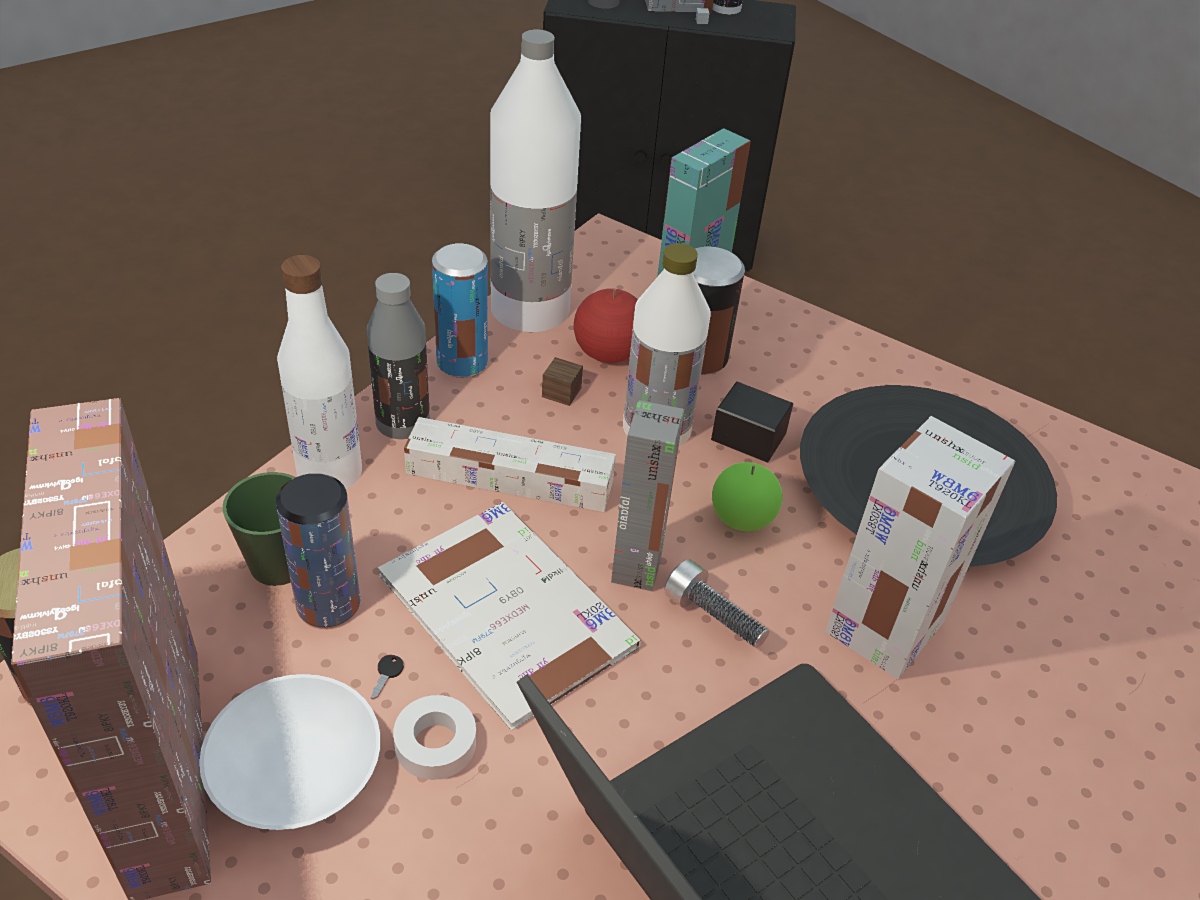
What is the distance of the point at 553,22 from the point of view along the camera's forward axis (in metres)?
2.446

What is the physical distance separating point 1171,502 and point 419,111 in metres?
2.630

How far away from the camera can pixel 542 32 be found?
1.064 metres

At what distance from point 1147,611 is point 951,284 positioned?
6.367 feet

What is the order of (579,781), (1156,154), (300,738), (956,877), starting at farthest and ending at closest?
(1156,154) > (300,738) > (956,877) > (579,781)

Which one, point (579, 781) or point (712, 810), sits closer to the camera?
point (579, 781)

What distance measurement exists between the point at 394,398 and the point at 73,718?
1.633 feet

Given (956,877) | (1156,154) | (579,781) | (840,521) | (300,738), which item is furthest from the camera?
(1156,154)

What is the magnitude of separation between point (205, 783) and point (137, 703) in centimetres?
19.6

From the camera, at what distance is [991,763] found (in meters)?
0.891

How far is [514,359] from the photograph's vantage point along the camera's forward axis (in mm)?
1206

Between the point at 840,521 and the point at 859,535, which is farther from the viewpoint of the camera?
the point at 840,521

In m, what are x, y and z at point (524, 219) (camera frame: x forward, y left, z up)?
(1.143, 0.075, 0.230)

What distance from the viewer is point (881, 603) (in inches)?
35.76

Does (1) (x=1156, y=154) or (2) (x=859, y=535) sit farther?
(1) (x=1156, y=154)

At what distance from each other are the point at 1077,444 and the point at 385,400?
69.6 centimetres

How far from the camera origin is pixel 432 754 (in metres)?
0.844

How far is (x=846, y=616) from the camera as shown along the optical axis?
0.944m

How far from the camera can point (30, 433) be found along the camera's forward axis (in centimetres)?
69.8

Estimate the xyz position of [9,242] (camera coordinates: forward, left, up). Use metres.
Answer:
(2.705, 1.396, 0.490)

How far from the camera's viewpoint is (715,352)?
1.184m

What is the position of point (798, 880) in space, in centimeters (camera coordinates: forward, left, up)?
(79.9, -13.9, -30.0)

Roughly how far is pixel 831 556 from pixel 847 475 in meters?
0.104
